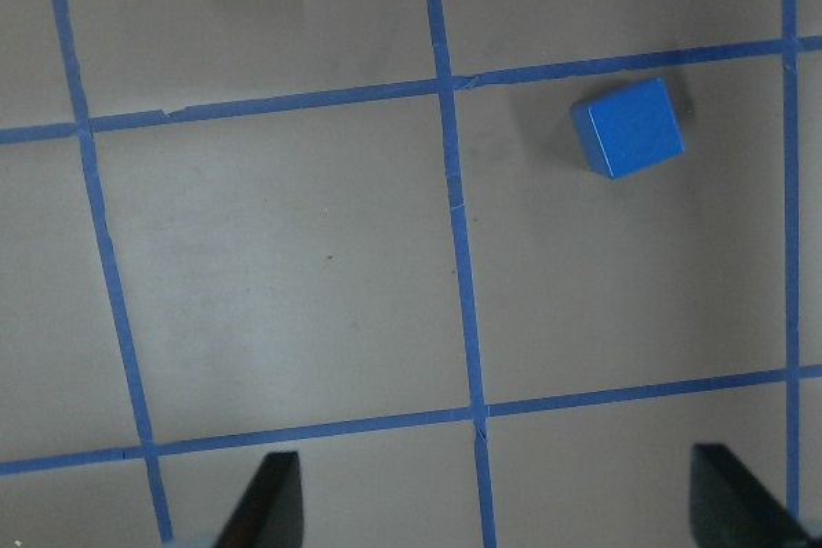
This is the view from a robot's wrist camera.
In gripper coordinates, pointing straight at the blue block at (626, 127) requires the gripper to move up.
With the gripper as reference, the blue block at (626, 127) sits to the right.
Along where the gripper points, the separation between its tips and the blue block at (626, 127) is 246 millimetres.
